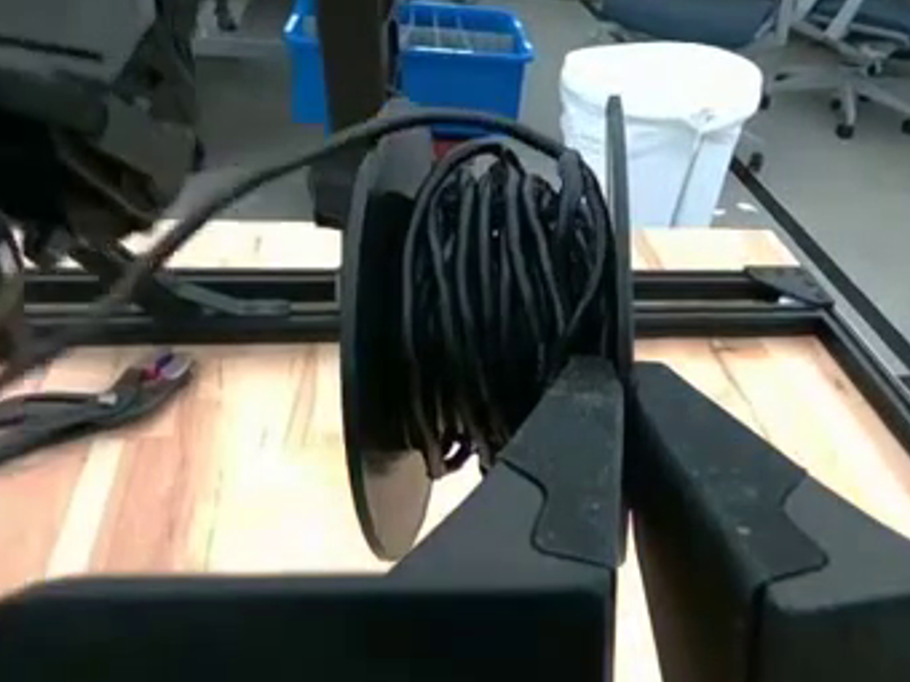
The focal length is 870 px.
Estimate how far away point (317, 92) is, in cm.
201.4
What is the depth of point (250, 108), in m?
2.85
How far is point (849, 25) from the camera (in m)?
3.46
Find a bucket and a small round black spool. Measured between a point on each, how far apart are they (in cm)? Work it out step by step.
Bucket: pixel (689, 84), depth ≈ 181.4 cm
Small round black spool: pixel (386, 464), depth ≈ 11.9 cm
Difference across the image ≈ 49.4 cm
Depth difference = 181.4 - 11.9 = 169.5 cm
Straight-line distance = √(difference across the image² + depth difference²) = √(49.4² + 169.5²) = 176.6 cm
